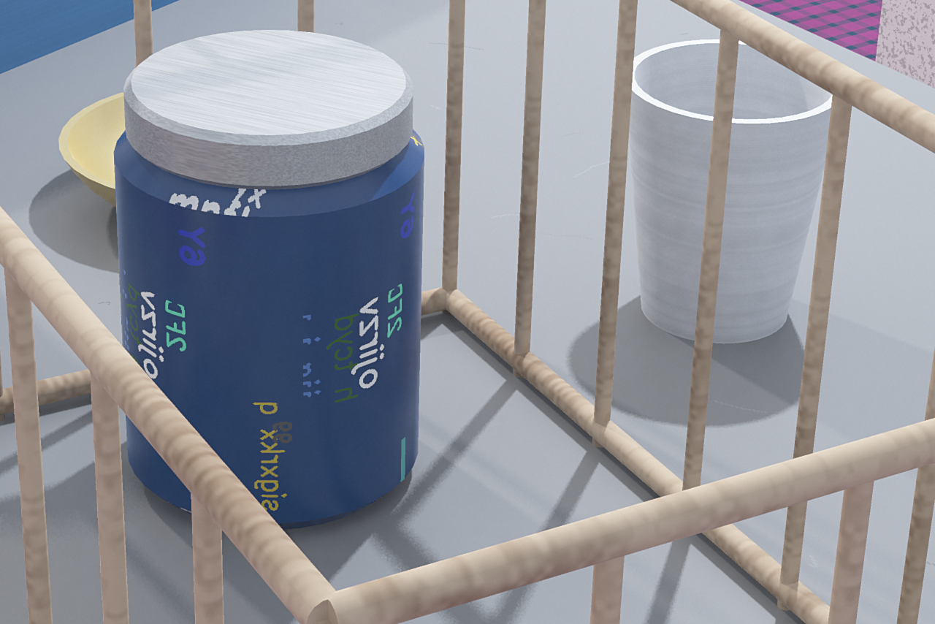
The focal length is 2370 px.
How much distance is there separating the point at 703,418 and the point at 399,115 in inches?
4.59

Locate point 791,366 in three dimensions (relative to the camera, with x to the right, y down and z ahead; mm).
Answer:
(100, 17, 733)

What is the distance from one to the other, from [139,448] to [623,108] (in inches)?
6.32

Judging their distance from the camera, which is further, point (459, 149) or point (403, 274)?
point (459, 149)

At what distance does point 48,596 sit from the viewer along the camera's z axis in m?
0.498

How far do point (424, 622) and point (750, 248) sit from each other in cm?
18.1

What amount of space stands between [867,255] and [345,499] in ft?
0.803

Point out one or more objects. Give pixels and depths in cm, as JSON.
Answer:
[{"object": "cup", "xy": [755, 186], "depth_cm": 71.1}]

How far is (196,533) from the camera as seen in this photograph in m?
0.394

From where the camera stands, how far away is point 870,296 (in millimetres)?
776

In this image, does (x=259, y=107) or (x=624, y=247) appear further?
(x=624, y=247)

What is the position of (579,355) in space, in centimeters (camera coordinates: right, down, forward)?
(3.5, 1.3, 73.5)

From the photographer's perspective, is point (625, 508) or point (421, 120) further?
point (421, 120)

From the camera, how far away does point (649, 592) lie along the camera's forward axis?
62.2 cm

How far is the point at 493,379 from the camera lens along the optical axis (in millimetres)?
720

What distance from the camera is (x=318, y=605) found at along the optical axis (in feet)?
1.162

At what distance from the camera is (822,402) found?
713 millimetres

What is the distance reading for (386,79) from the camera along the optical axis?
0.622 meters
